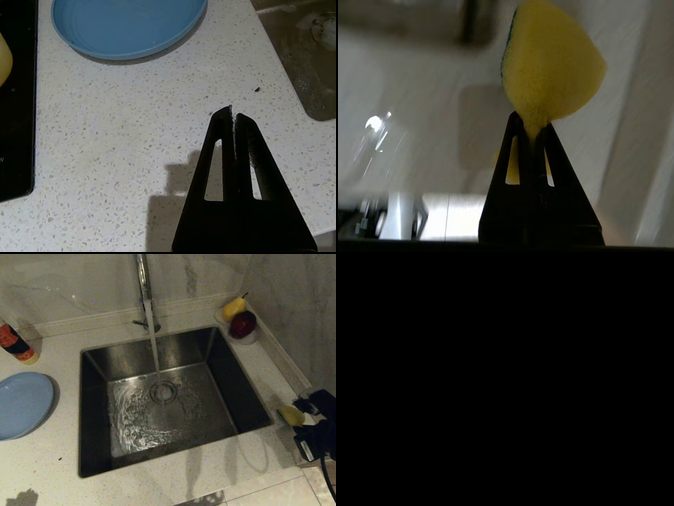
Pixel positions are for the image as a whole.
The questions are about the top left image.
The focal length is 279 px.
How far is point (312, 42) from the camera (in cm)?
61.5
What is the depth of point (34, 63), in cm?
33.4
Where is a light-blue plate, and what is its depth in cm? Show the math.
Pixel: (129, 11)
Edge pixels: (51, 17), (202, 17)
Size in the image = 202 - 51 = 151 px
Actual size ~ 19.1 cm
Distance = focal length * actual size / size in the image = 279 * 19.1 / 151 = 35.3 cm
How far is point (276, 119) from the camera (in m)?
0.294
